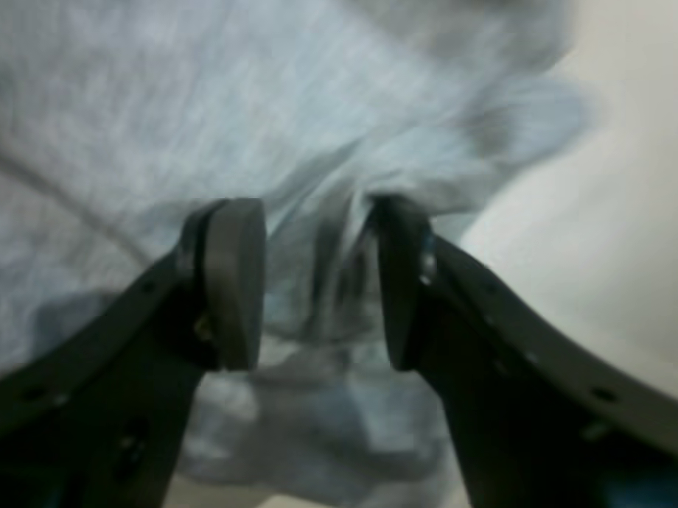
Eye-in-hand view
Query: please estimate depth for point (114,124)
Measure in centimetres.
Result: 11.2 centimetres.
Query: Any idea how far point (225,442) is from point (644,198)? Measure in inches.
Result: That's roughly 9.6 inches.
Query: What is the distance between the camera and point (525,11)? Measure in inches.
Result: It's 6.2 inches away.
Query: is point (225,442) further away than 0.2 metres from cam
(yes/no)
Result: No
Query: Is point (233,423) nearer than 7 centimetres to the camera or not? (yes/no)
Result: No
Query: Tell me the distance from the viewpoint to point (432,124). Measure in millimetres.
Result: The depth is 144 millimetres.
